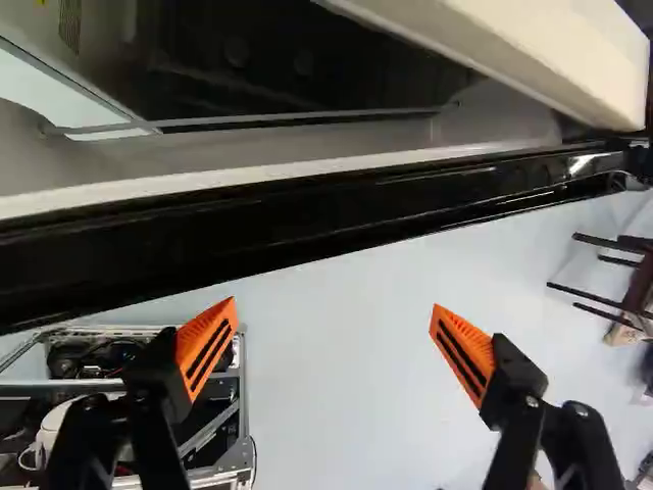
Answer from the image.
Please report the distance between the lens and the surface at (562, 366). Answer in metres. A rough figure will do. Return JSON.
=> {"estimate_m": 1.9}
need distance the surface at (562, 366) to the surface at (402, 372)
Answer in metres. A rough figure will do. Return JSON.
=> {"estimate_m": 1.6}
Does the surface at (215, 339) fall at a range of less than 0.3 m from the camera? Return JSON.
=> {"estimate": true}
distance camera the surface at (402, 372)
Answer in metres. A rough figure will do. Return JSON.
=> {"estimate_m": 1.2}
The surface at (582, 218) or the surface at (268, 454): which one is farther away from the camera? Return JSON.
=> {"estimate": "surface at (582, 218)"}
Could you work out the distance between the surface at (268, 454) and the surface at (495, 301)? Answer in metres. A rough figure will do. Return JSON.
=> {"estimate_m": 1.4}
What's the length of the vector from the surface at (215, 339) to the surface at (582, 218)? Answer in metres. A rough figure will do. Return JSON.
=> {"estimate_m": 2.1}
